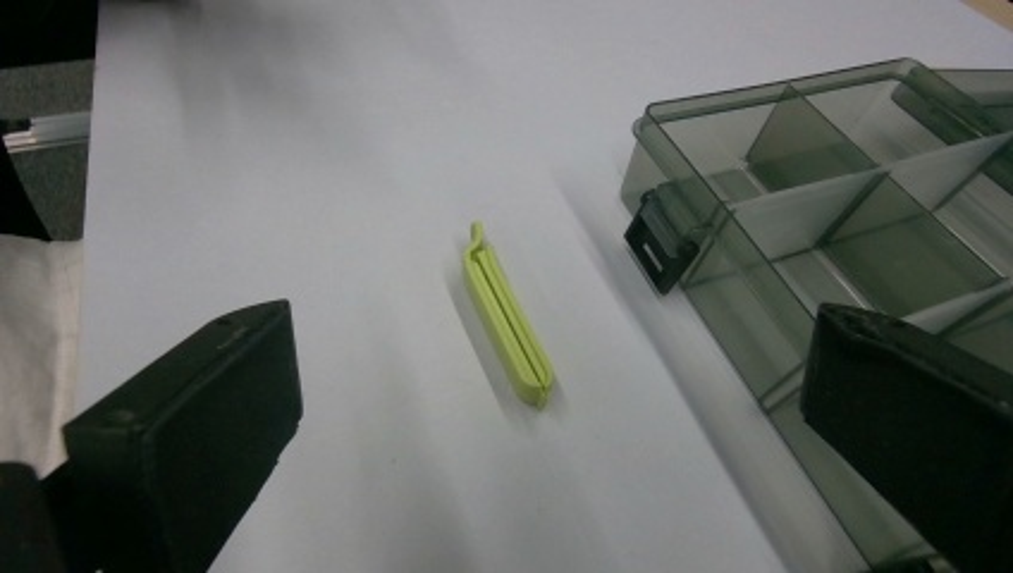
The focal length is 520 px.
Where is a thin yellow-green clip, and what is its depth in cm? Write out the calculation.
Position in the image: (519, 349)
Edges: (485, 326), (519, 310)
Size in pixels = √((519 - 485)² + (326 - 310)²) = 38 px
Real size ≈ 1.2 cm
Depth = focal length · real size / size in pixels = 520 · 1.2 / 38 = 16.4 cm
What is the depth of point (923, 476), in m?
0.07
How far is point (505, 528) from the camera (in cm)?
13.5
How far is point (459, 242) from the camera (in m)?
0.19
